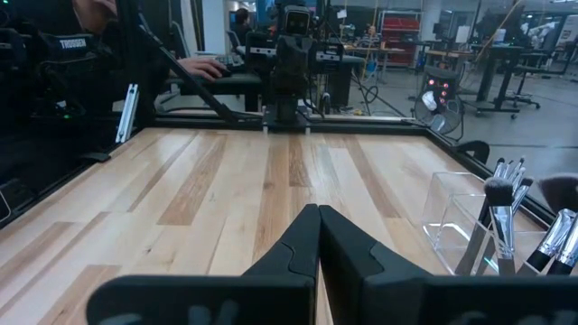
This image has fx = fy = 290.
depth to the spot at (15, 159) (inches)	22
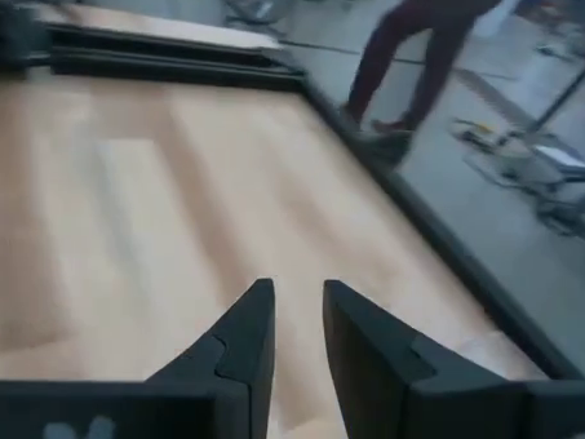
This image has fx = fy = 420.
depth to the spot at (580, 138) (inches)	133
